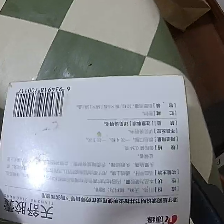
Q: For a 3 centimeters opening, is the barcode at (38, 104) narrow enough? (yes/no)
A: Yes.
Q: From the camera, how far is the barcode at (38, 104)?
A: 0.097 meters.
